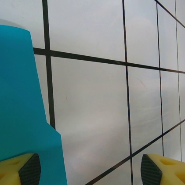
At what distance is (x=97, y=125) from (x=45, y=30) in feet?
0.273

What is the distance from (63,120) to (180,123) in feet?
0.977

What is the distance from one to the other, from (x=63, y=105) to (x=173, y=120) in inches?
10.06

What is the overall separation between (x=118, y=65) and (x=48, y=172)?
0.385 feet

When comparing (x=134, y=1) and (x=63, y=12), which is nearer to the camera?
(x=63, y=12)

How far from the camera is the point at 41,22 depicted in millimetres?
108

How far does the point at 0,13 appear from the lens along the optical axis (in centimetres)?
9.0

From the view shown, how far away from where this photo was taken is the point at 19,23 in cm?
9.7

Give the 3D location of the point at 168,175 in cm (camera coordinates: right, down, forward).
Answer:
(3.0, 3.2, 6.7)

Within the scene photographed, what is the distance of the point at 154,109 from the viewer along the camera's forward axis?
0.800 feet

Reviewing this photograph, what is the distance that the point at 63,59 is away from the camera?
0.121 metres

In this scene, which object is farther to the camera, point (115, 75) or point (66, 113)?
point (115, 75)

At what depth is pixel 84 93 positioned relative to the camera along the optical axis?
5.34 inches

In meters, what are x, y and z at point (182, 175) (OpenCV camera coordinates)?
(0.036, 0.033, 0.070)

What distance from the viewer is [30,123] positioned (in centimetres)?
9.3

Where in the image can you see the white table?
(93, 115)

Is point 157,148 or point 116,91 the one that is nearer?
point 116,91

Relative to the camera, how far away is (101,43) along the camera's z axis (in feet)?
0.509
